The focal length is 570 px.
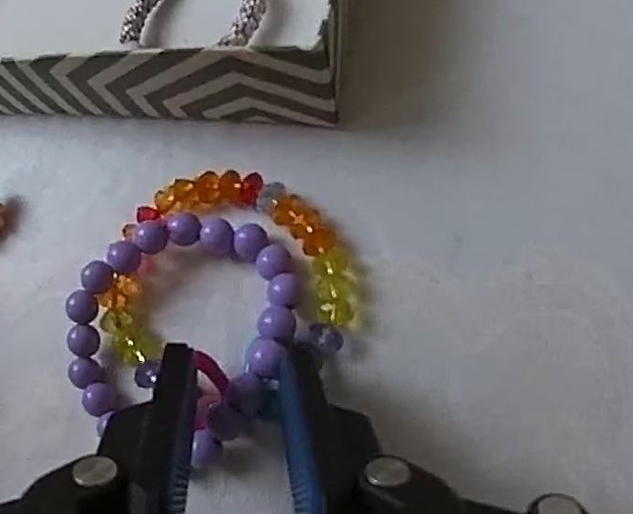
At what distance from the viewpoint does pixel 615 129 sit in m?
0.15

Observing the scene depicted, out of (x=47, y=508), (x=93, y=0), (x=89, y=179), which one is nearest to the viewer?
(x=47, y=508)

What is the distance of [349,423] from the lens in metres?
0.09

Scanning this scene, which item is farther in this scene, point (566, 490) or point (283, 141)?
point (283, 141)

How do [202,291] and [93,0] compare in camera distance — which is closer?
[202,291]

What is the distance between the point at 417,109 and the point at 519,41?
1.75 inches

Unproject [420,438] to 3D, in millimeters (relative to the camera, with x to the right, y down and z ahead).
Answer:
(26, 44, 132)

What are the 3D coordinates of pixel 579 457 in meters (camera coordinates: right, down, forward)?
(0.067, 0.050, 0.124)

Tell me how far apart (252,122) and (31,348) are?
3.84 inches

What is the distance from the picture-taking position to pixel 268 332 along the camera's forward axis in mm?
139

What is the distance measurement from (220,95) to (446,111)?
6.6 cm

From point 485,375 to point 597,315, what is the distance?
34mm

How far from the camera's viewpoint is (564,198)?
0.15 meters

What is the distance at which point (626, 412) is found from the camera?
0.410 ft

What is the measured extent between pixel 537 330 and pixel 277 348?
66 millimetres

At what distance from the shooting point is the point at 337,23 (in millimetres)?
143

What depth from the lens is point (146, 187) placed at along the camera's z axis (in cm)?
16.8

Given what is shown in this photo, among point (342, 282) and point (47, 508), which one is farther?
point (342, 282)

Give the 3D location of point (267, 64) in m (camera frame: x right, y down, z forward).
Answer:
(-0.012, -0.049, 0.138)

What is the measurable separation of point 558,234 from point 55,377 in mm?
147

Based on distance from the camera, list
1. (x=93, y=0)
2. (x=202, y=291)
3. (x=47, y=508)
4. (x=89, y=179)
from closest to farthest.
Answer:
(x=47, y=508) → (x=202, y=291) → (x=89, y=179) → (x=93, y=0)

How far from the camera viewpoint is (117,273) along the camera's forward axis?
149 millimetres

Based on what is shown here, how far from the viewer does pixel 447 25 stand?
0.17 metres
